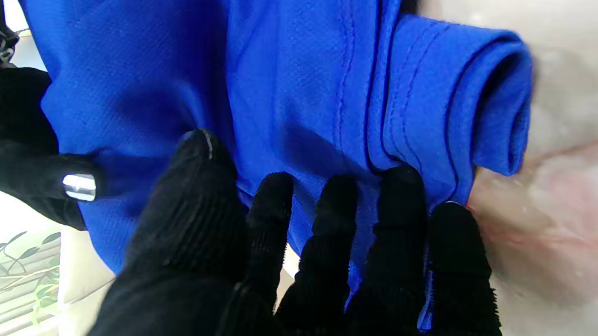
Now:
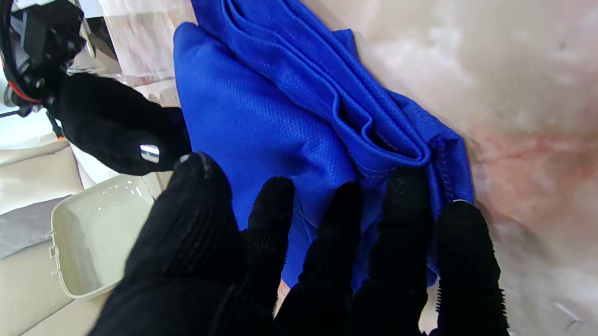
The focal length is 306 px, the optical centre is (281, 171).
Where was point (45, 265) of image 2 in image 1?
hidden
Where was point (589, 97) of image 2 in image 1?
out of view
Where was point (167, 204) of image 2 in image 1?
on the gripper
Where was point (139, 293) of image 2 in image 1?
on the gripper
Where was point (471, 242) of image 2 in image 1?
on the gripper
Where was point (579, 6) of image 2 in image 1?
out of view
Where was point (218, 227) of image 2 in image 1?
on the gripper
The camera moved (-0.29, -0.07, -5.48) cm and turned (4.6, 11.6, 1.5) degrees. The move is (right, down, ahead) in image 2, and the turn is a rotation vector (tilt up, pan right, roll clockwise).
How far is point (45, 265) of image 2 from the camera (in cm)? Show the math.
In image 1: hidden, so can't triangulate
Depth by eye ≈ 58.2 cm
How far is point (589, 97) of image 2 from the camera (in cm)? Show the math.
In image 1: out of view, so can't triangulate
Depth by eye ≈ 8.6 cm
